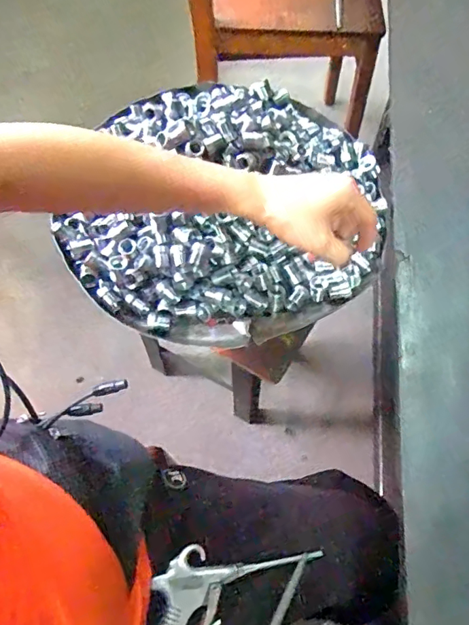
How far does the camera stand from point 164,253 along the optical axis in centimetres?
48.4

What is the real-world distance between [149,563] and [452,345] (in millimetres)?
358

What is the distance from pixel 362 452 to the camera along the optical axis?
0.98 meters

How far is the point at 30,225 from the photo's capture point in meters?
1.04

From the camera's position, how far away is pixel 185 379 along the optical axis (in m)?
1.06

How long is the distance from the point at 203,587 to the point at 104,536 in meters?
0.10

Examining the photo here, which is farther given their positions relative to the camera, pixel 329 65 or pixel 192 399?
pixel 329 65

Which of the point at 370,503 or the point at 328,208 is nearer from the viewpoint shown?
the point at 328,208

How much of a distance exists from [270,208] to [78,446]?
0.29 m

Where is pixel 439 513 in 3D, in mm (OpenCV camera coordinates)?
(179, 176, 416)

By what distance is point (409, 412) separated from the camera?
44.3cm

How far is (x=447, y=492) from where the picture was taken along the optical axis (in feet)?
1.38

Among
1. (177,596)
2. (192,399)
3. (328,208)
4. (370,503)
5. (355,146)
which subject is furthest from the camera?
(192,399)

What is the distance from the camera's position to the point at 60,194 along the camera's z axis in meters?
0.35

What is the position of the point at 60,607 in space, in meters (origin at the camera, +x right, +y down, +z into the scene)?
(-0.124, 0.210, 0.338)

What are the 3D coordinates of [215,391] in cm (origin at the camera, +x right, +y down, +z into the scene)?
(-4.2, 17.1, 103.1)

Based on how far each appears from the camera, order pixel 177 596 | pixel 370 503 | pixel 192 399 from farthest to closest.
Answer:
pixel 192 399 → pixel 370 503 → pixel 177 596

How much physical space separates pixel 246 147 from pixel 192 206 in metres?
0.18

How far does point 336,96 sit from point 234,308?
115.9 cm

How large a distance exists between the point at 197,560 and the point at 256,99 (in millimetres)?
525

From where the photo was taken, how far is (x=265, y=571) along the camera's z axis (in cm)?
47.0

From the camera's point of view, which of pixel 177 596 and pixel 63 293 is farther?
pixel 63 293

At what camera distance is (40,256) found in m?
1.07
